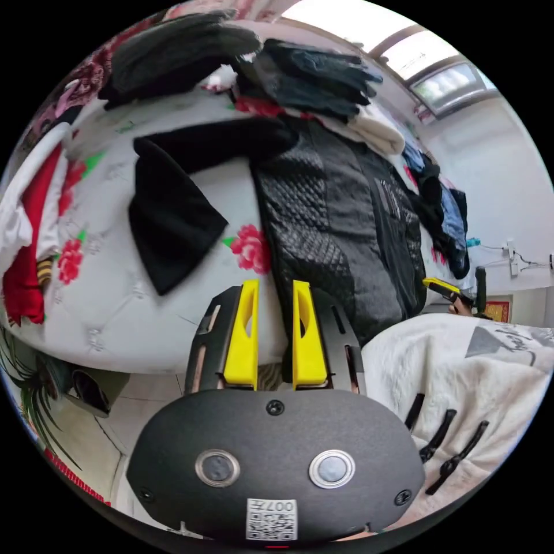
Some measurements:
The spot at (289, 264) sits 231 millimeters from the camera.
Judging by eye, the spot at (137, 292) is 170 millimeters from the camera.
Weighing the spot at (138, 235) against the spot at (238, 171) for camera distance, the nearer is the spot at (138, 235).
Straight-line distance, the spot at (264, 284) to the spot at (238, 171): 206 millimeters.
The spot at (224, 286) appears at a camera distance of 218 millimeters.
